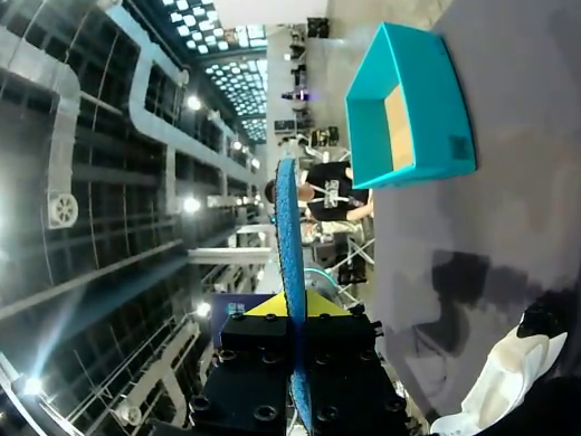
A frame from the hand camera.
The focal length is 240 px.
distance camera to the spot at pixel (149, 249): 508 centimeters
viewer distance to the spot at pixel (407, 276): 62 centimeters
distance from camera to the spot at pixel (130, 307): 398 centimeters
true distance the spot at pixel (133, 176) to the spot at pixel (407, 276): 566 centimeters
depth of the spot at pixel (435, 164): 31 centimeters
the spot at pixel (458, 98) observed depth: 31 centimeters
